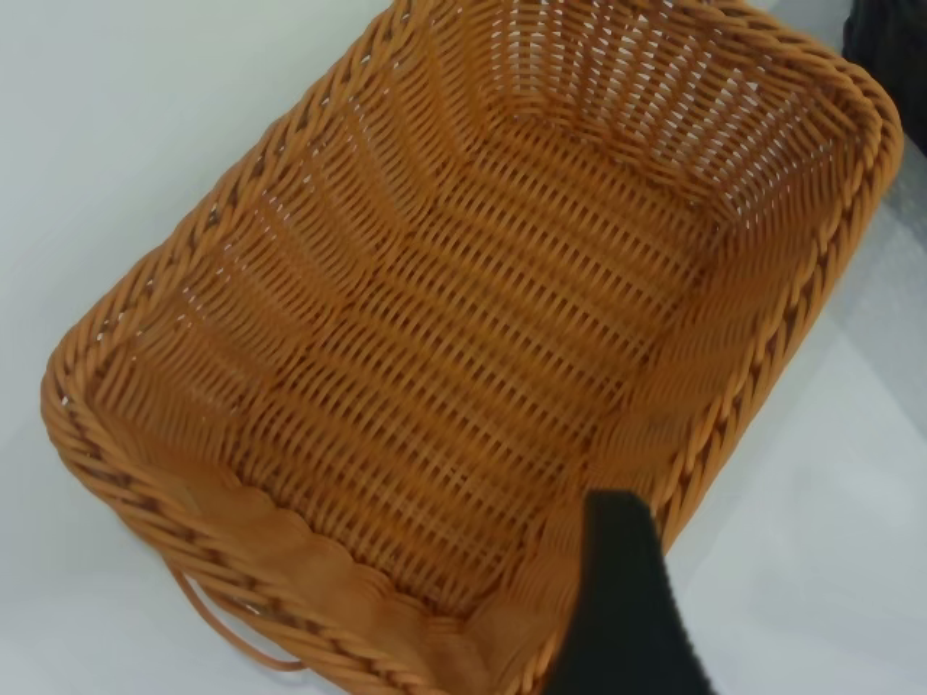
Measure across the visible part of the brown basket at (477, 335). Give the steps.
True size ≈ 24.4 cm
Edge pixels: (286, 115), (700, 496)
Apparent size = sqrt((700 - 286)^2 + (496 - 115)^2) = 563 px
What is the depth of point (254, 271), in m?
0.41
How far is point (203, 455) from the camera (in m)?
0.41
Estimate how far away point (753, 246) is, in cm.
40.8
